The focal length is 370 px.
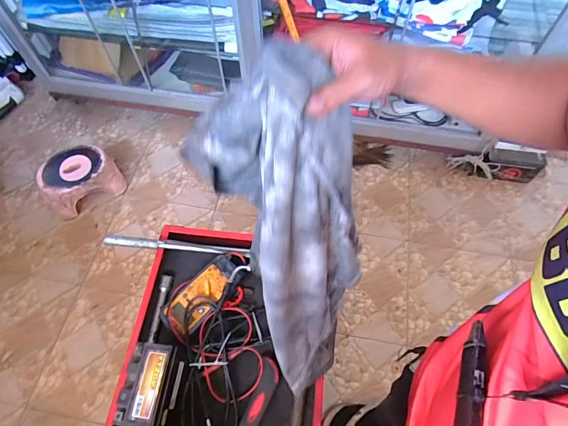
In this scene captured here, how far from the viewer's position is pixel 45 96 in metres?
1.89

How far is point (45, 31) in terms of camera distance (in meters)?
1.49

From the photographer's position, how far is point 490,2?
4.052ft

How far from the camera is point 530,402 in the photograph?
9.93 inches

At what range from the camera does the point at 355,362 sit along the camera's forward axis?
1.30 metres

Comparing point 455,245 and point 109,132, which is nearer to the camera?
point 455,245

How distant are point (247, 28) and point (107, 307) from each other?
1.14m

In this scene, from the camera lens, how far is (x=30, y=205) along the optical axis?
5.246 ft

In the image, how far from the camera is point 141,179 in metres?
1.68

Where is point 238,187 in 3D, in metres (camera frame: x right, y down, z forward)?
(-0.049, -0.028, 0.399)

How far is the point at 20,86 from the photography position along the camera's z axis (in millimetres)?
1899

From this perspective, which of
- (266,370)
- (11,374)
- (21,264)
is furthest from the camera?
(21,264)

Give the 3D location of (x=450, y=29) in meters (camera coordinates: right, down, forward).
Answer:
(0.543, -0.601, 1.179)

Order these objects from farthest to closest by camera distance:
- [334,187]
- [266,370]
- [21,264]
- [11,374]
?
[21,264]
[11,374]
[266,370]
[334,187]

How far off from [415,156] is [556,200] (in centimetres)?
63.2

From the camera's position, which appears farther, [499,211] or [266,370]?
[499,211]

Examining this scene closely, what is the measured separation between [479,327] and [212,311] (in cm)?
45.6

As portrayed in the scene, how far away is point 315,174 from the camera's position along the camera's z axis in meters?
0.35

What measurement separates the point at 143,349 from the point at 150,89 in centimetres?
136.1

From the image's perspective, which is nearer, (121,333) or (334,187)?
(334,187)

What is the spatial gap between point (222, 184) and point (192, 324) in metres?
0.37

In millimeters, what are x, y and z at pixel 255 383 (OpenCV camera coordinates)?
(-47, 286, 643)

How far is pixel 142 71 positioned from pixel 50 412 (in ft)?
4.23
